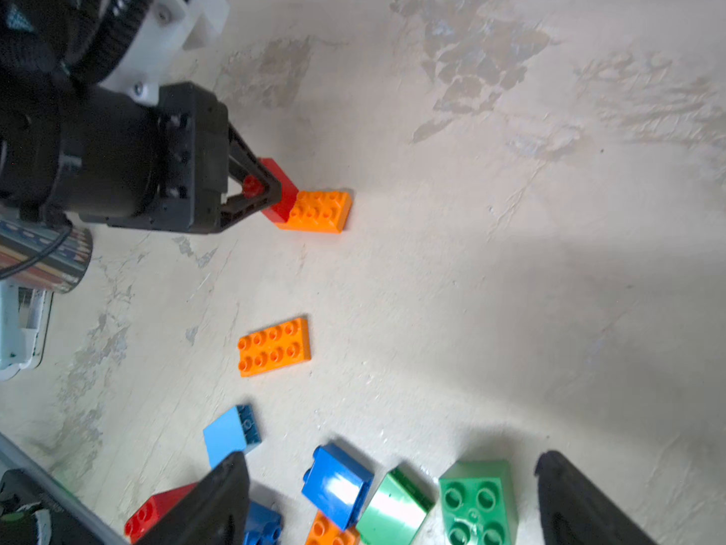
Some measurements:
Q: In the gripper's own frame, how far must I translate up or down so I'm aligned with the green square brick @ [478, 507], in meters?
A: Down: 0.078 m
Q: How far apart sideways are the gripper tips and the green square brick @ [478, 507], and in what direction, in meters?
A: Right: 0.041 m
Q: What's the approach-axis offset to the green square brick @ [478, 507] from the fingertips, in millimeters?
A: 41 mm
